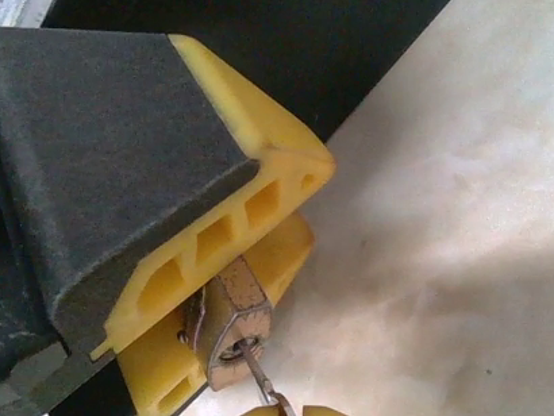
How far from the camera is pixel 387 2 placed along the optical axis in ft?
0.47

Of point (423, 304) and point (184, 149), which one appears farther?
point (423, 304)

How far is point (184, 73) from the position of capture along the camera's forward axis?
97 mm

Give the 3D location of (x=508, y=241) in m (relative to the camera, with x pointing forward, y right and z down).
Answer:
(0.111, 0.049, 0.007)

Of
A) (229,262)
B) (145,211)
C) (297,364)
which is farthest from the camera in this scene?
(297,364)

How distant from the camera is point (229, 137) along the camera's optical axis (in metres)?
0.09

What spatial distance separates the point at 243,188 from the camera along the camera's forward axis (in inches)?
3.52

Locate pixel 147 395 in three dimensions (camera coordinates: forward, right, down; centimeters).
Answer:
(10.7, -2.6, 3.8)

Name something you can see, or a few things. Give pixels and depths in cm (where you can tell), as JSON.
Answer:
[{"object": "small brass padlock", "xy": [234, 314], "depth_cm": 9.3}, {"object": "thin silvery key", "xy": [268, 384]}]

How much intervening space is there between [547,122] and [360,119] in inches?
2.34

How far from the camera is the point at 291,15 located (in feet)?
0.46

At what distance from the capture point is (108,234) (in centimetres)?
7.3

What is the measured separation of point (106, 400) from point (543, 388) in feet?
0.28

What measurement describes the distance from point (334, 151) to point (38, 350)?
0.12 meters

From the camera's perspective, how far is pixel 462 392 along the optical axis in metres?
0.11

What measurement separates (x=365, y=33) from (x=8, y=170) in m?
0.10

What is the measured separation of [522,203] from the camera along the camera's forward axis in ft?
0.37

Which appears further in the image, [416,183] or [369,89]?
[369,89]
